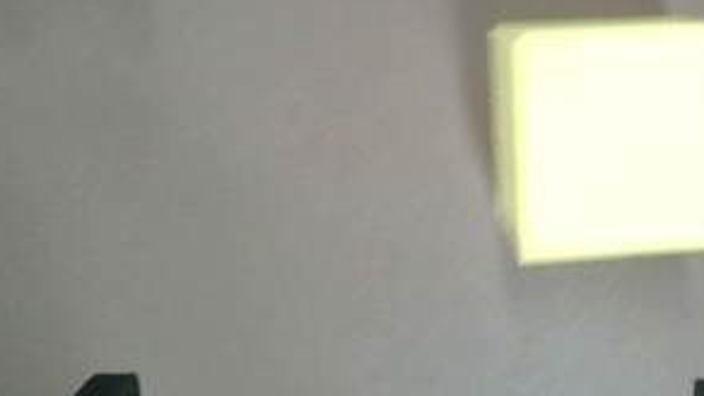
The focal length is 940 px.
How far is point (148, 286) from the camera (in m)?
0.303
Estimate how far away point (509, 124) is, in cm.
26.5
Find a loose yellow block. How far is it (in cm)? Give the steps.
Pixel: (625, 143)
Opposite edges: (615, 21), (622, 257)
Span in the image = √((622 − 615)² + (257 − 21)²) = 236 px
Physical span ≈ 6.3 cm
Distance from the camera = focal length × physical span ÷ span in the image = 940 × 6.3 ÷ 236 = 25.1 cm
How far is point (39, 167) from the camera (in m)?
0.297
